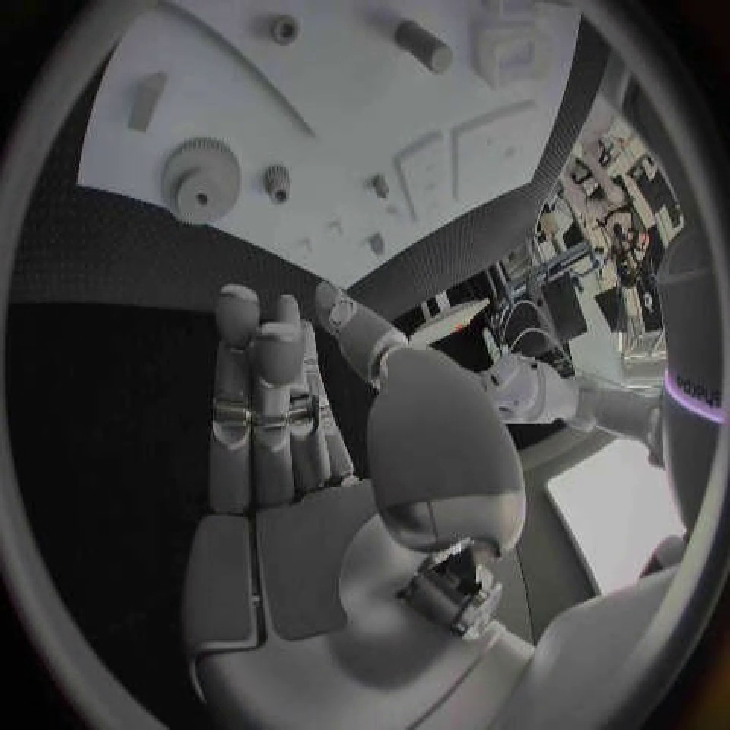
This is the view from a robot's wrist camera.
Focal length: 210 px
The spot at (323, 265) or the spot at (245, 274): which one is farther away from the camera? Farther: the spot at (323, 265)
What's the distance from my viewpoint to the spot at (435, 251)? Looks like 383 mm.
Seen from the camera, which is farther off, the spot at (265, 155) or the spot at (245, 207)? My answer is the spot at (245, 207).
Is the spot at (502, 248) in front of the spot at (376, 165), as seen from the camera? No.
If you stretched a string from the spot at (265, 155) straight to the spot at (435, 251), how long would it be? approx 358 mm
